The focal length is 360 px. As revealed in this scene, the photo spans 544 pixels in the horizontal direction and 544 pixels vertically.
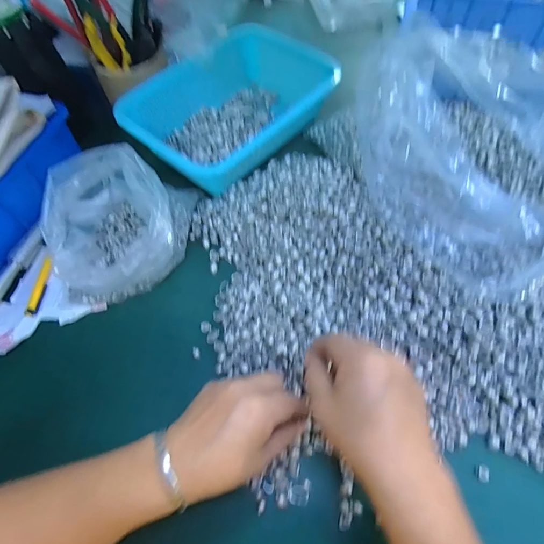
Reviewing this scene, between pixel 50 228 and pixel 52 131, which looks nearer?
pixel 50 228

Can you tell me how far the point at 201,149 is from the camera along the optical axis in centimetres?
50.0

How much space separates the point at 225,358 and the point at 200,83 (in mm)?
400

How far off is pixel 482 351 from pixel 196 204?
355 mm

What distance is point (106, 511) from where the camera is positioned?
0.787ft

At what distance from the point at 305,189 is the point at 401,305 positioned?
168mm

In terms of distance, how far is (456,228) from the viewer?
0.389m

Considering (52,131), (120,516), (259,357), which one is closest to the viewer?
(120,516)

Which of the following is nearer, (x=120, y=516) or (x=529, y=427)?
(x=120, y=516)

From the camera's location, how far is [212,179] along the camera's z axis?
1.496ft

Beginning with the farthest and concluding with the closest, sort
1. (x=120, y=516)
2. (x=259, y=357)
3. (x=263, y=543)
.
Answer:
1. (x=259, y=357)
2. (x=263, y=543)
3. (x=120, y=516)

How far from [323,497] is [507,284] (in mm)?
259

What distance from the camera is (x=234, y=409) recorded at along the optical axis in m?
0.262

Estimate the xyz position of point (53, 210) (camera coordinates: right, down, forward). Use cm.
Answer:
(-22.5, -6.3, 37.2)

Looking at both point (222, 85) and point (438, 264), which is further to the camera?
point (222, 85)

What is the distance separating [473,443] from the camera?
314mm

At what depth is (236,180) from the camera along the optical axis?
0.470 meters

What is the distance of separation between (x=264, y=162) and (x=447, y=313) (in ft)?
0.971

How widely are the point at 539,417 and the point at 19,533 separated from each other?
40.2 centimetres

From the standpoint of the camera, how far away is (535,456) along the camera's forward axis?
0.306 meters

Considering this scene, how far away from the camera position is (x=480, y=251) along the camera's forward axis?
14.71 inches

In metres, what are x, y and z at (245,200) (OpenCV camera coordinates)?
(-0.031, -0.084, 0.427)

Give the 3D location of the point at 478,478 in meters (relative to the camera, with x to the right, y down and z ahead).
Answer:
(0.173, 0.173, 0.302)
